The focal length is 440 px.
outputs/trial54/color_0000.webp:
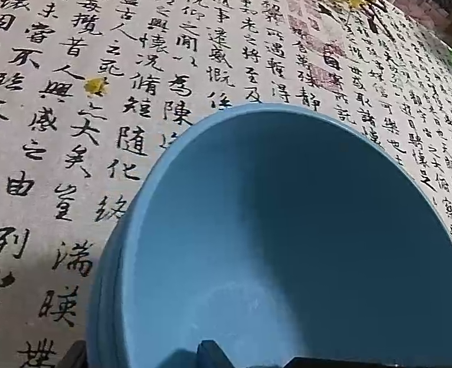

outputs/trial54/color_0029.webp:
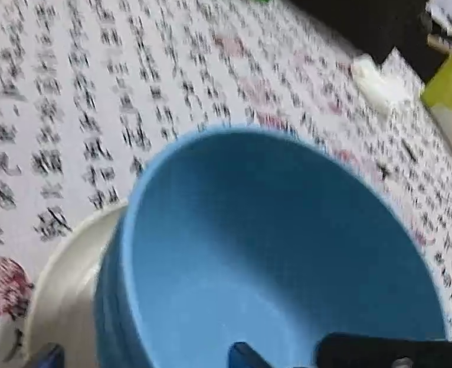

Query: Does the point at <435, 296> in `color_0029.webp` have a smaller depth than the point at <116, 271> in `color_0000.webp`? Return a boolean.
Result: false
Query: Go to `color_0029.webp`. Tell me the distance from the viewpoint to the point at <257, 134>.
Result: about 17.5 centimetres
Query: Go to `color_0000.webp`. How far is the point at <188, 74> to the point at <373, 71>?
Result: about 28.2 centimetres
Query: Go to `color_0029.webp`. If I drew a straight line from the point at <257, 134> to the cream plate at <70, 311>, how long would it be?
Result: about 12.9 centimetres
